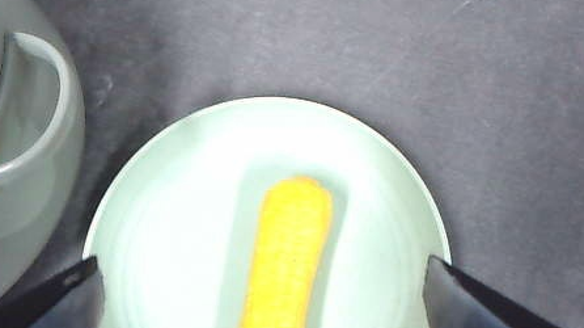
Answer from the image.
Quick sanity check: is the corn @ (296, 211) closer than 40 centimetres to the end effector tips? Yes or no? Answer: Yes.
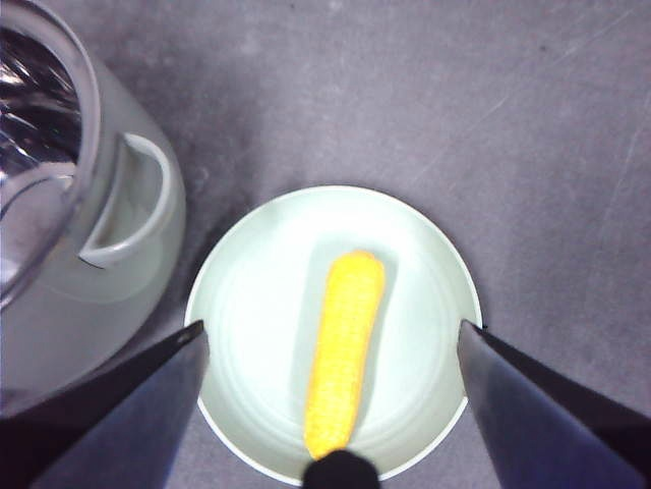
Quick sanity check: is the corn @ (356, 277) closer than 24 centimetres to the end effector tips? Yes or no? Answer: Yes.
